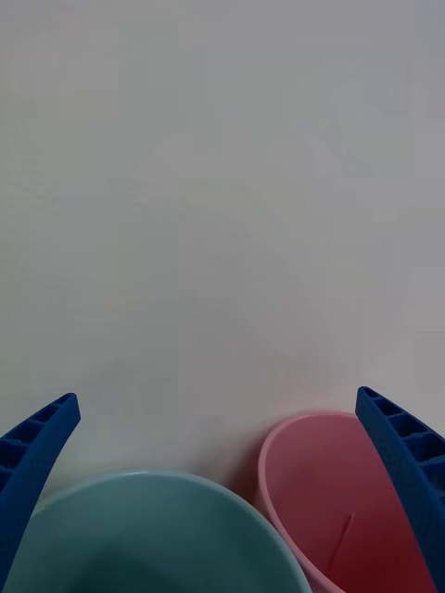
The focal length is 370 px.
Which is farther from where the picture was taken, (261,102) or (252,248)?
(252,248)

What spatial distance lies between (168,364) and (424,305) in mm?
250

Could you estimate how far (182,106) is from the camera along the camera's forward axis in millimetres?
178

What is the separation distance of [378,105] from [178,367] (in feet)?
0.69

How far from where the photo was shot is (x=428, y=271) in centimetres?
32.1

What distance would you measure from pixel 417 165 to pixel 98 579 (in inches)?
14.33

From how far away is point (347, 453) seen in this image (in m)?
0.33

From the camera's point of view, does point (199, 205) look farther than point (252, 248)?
No

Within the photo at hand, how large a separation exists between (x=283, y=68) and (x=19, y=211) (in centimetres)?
15.3

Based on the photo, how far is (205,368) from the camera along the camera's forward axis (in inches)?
9.68

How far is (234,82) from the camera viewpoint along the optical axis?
0.18 meters

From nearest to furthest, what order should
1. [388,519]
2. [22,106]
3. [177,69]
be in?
[22,106] → [177,69] → [388,519]

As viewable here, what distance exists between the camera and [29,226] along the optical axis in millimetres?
167

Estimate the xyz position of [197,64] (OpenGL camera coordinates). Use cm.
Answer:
(-1.1, 11.3, -17.4)

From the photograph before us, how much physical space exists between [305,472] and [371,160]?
0.27 m

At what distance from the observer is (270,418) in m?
0.30

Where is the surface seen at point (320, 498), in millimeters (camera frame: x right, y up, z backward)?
(94, -189, -342)

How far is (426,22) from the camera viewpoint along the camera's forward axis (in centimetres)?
22.1

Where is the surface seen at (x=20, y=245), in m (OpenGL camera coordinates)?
(-0.093, 0.025, -0.168)

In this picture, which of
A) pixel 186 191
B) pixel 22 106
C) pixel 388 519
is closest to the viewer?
pixel 22 106

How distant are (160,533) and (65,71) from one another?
27.0 cm

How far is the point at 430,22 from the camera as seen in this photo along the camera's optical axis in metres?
0.22
